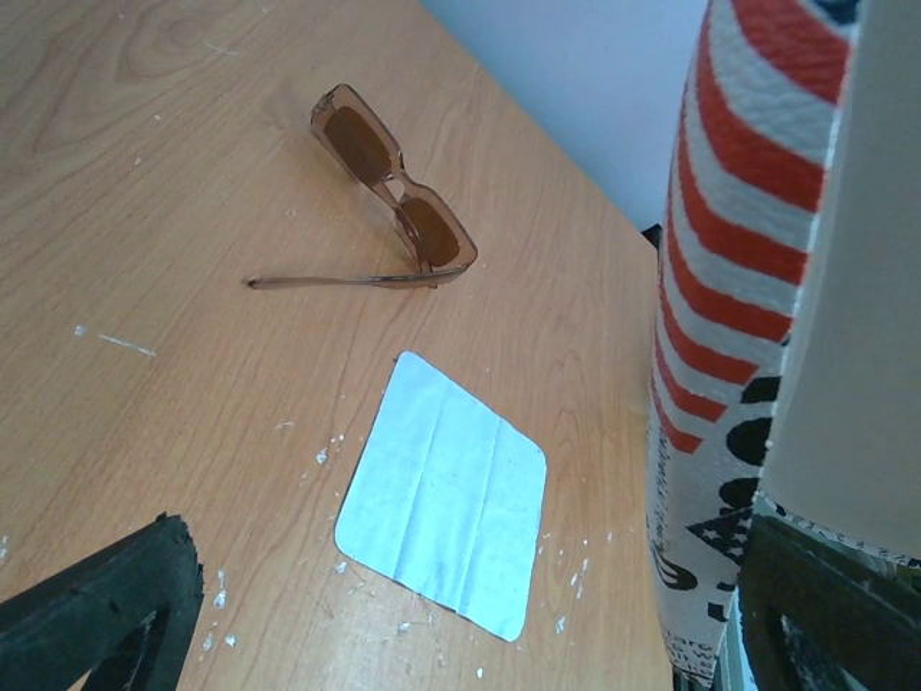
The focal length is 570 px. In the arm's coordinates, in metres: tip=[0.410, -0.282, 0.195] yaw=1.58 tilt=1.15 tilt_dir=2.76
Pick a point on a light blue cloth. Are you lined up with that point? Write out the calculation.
Light blue cloth: at (439, 514)
Where the gripper would land, going straight down: (155, 638)
Error right in the image ≈ 0.138 m
Error up in the image ≈ 0.075 m
Image right, in the arm's axes = (cos(yaw), sin(yaw)) = (cos(1.58), sin(1.58)) = (-0.009, 1.000)
Image up, in the arm's axes = (-sin(yaw), cos(yaw)) = (-1.000, -0.009)
Move = error right × image right + error up × image up = 0.138 × (-0.009, 1.000) + 0.075 × (-1.000, -0.009) = (-0.076, 0.137) m
Goal = tip + move = (0.410, -0.282) + (-0.076, 0.137) = (0.334, -0.145) m
Distance to move = √((-0.076)² + 0.137²) = 0.157 m
Lined up (within 0.02 m)? 0.157 ≥ 0.02, so no
